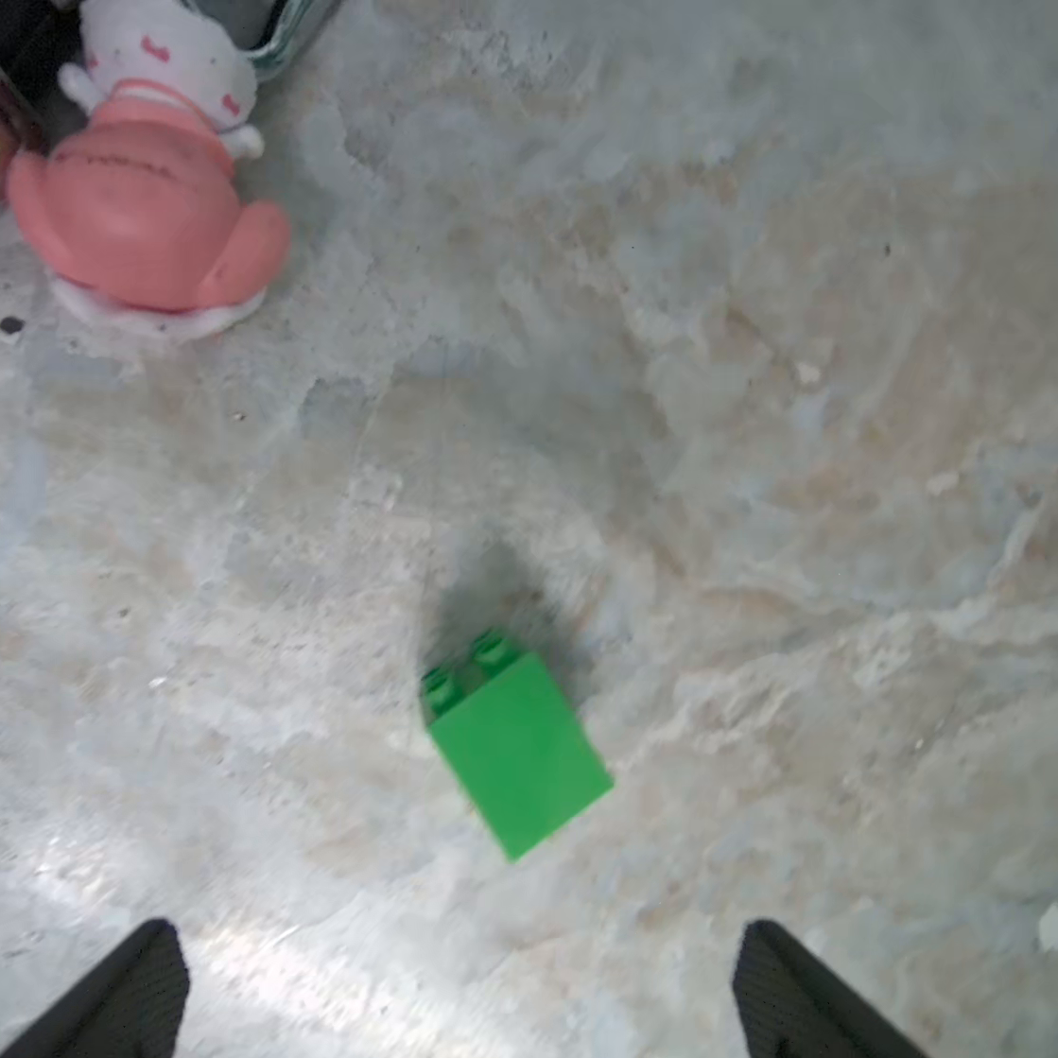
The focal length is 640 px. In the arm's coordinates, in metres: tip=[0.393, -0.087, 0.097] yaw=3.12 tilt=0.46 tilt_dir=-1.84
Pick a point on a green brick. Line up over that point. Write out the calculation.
Green brick: pixel (514, 756)
Spot straight below the gripper: (421, 757)
Gap right in the picture ≈ 0.021 m
Gap up in the picture ≈ 0.009 m
Picture right, in the arm's axes = (cos(yaw), sin(yaw)) = (cos(3.12), sin(3.12)) = (-1.000, 0.022)
Picture up, in the arm's axes = (-sin(yaw), cos(yaw)) = (-0.022, -1.000)
Move = gap right · picture right + gap up · picture up = 0.021 · (-1.000, 0.022) + 0.009 · (-0.022, -1.000) = (-0.021, -0.009) m
Target = tip + move = (0.393, -0.087) + (-0.021, -0.009) = (0.372, -0.096) m
Distance to move = √((-0.021)² + (-0.009)²) = 0.023 m
Lined up already (within 0.02 m)? 0.023 ≥ 0.02, so no
